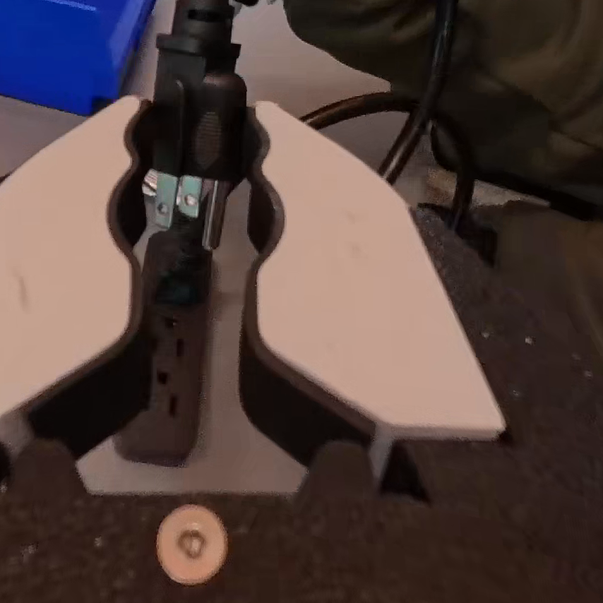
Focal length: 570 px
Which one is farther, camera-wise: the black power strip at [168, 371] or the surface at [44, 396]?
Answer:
the black power strip at [168, 371]
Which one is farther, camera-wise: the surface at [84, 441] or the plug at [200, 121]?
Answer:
the plug at [200, 121]
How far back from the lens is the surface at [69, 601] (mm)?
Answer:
51 mm
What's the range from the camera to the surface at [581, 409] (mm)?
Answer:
76 mm
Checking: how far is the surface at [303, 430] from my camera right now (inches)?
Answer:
3 in
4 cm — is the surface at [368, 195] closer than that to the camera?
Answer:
no
